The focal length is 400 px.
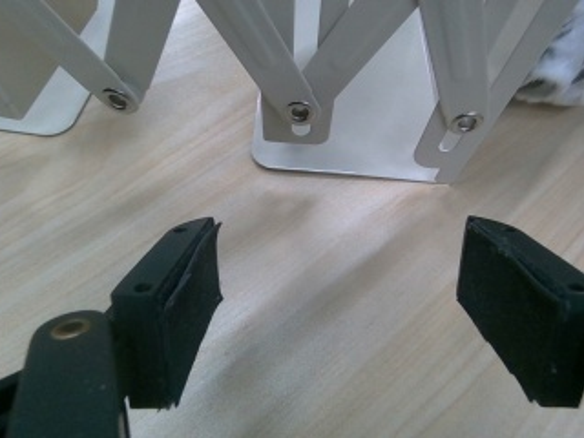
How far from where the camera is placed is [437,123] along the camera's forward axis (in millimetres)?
133

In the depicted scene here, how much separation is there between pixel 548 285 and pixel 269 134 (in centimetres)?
10.4

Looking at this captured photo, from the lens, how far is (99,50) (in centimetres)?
19.8

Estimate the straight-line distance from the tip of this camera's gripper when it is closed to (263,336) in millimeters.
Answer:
45

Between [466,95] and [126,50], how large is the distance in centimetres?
10.2

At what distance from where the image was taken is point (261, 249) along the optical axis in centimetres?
15.1

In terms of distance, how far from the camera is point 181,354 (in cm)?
7.6

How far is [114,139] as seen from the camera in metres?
0.172

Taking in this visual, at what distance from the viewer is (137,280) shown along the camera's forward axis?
7.2 centimetres

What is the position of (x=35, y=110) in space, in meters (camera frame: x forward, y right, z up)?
(0.178, -0.114, 0.048)

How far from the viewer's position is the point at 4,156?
0.166 meters

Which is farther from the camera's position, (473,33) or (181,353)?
(473,33)

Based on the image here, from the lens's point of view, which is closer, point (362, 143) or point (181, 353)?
point (181, 353)

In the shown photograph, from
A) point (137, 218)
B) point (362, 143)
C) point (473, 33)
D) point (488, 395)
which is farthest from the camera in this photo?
point (362, 143)

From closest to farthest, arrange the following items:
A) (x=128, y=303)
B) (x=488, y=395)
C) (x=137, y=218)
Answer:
(x=128, y=303) → (x=488, y=395) → (x=137, y=218)

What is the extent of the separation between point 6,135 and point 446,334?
195mm

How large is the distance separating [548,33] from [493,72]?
0.052ft

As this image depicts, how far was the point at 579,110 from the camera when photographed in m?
0.194

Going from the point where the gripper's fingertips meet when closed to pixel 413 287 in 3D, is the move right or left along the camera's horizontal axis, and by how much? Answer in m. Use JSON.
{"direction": "right", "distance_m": 0.033}

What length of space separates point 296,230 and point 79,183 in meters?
0.090

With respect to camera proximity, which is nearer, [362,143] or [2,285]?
[2,285]

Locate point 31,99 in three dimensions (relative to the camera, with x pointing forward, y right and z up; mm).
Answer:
(154, -100, 46)

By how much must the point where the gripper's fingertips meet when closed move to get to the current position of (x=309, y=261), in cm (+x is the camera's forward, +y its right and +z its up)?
(3.6, -0.6, -0.9)

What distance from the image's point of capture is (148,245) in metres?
0.150

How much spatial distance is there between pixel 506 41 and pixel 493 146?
84 mm

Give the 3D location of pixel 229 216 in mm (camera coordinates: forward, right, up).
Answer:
(157, -25, 1)

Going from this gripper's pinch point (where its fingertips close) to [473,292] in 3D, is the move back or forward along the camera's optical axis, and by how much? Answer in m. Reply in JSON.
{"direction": "back", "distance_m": 0.021}
